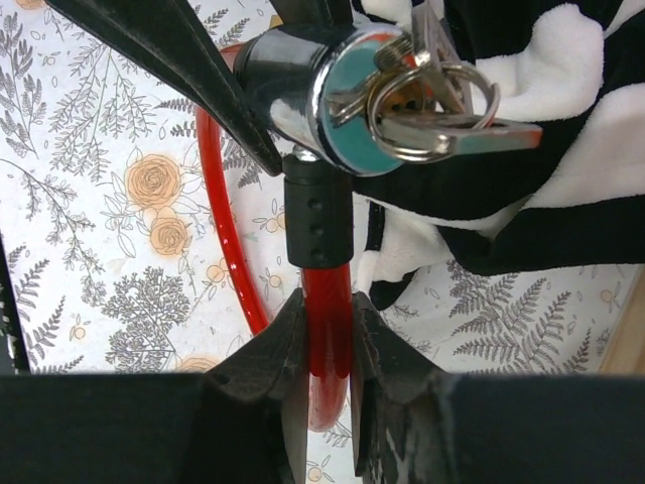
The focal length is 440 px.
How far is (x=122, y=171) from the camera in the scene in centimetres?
31.5

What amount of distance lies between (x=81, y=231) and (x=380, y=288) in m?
0.214

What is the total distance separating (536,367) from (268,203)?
218mm

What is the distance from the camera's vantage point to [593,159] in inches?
8.62

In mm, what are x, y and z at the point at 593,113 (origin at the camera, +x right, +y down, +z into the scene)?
(139, -66, 220)

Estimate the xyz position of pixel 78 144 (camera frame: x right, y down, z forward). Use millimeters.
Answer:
(-176, -70, 318)

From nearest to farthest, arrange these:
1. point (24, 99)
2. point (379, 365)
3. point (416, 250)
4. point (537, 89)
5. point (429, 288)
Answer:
point (379, 365) → point (537, 89) → point (416, 250) → point (429, 288) → point (24, 99)

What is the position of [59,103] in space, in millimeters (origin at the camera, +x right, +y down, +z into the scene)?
(-192, -101, 322)

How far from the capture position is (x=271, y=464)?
0.199 feet

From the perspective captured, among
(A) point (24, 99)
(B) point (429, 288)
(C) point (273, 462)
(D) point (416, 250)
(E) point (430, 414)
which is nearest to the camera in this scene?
(E) point (430, 414)

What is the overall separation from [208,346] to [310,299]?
21.2cm

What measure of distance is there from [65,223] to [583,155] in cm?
33.1

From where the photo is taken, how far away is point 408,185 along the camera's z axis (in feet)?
0.829

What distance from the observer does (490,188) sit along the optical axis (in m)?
0.234

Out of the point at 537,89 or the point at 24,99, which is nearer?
the point at 537,89

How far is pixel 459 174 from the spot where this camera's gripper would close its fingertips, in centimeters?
12.4

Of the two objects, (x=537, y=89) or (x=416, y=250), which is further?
(x=416, y=250)

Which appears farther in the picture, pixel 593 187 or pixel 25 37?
pixel 25 37

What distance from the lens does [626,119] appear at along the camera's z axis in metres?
0.215

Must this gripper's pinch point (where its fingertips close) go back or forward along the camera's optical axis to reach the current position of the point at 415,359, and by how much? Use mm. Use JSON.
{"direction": "back", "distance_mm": 62}

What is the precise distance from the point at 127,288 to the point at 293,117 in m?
0.265

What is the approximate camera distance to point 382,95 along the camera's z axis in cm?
6.9

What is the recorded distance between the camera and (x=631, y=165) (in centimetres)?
21.6

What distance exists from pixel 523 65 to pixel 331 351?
0.195 meters

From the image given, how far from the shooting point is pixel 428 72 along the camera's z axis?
69 mm

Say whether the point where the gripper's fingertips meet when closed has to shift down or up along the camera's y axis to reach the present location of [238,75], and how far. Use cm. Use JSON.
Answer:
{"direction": "up", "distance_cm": 6.0}

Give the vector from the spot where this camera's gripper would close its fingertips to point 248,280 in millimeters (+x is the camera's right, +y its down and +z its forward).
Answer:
(-53, 6, 147)
